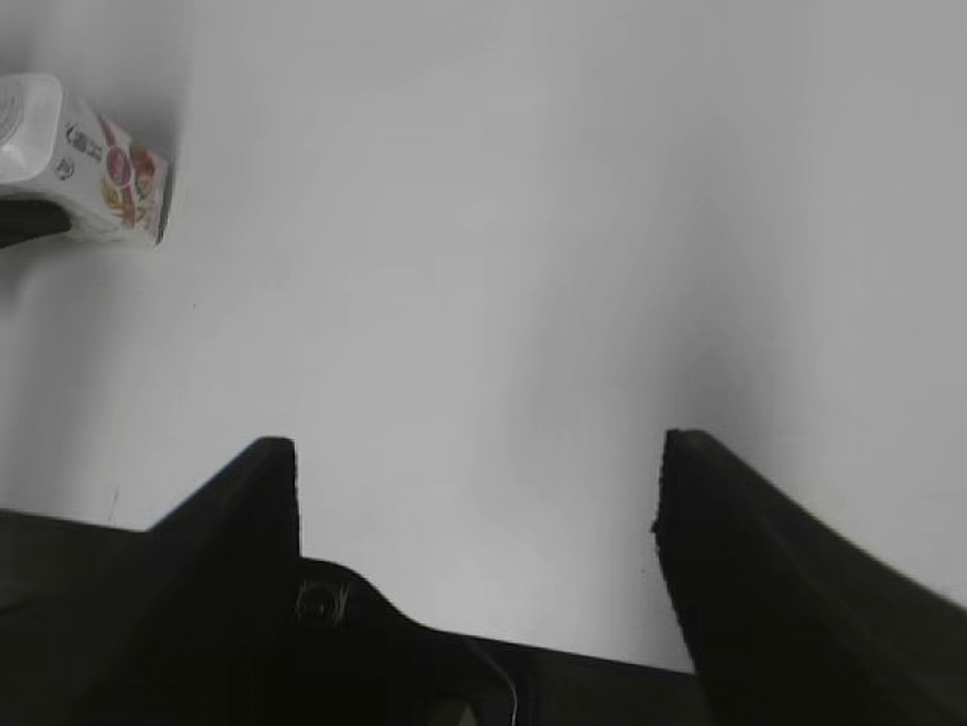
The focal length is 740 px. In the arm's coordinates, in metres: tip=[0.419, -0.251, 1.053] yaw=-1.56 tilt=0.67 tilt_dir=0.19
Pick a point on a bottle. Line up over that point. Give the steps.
Bottle: pixel (65, 155)
Going straight down, the gripper lands at: (541, 503)
Gap right in the image ≈ -0.214 m
Gap up in the image ≈ 0.160 m
Image right, in the arm's axes = (cos(yaw), sin(yaw)) = (cos(-1.56), sin(-1.56)) = (0.011, -1.000)
Image up, in the arm's axes = (-sin(yaw), cos(yaw)) = (1.000, 0.011)
Move = gap right · image right + gap up · image up = -0.214 · (0.011, -1.000) + 0.160 · (1.000, 0.011) = (0.158, 0.216) m
New position = tip + move = (0.419, -0.251) + (0.158, 0.216) = (0.577, -0.035) m
Length of the move = √(0.158² + 0.216²) = 0.268 m
Lined up before the move (within 0.02 m)? 0.268 ≥ 0.02, so no
